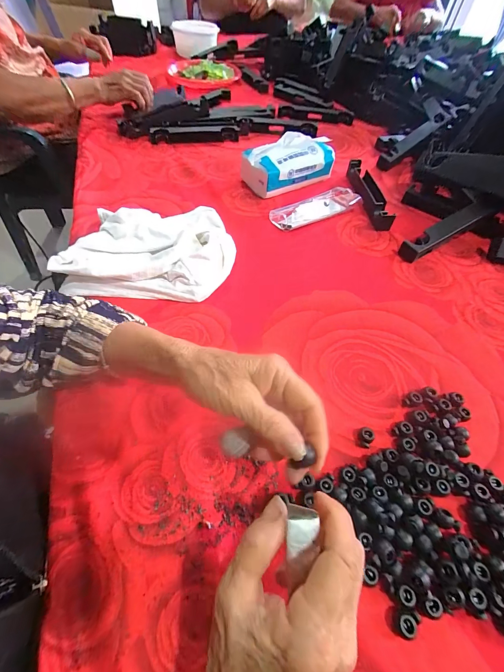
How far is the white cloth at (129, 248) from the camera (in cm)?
40.8
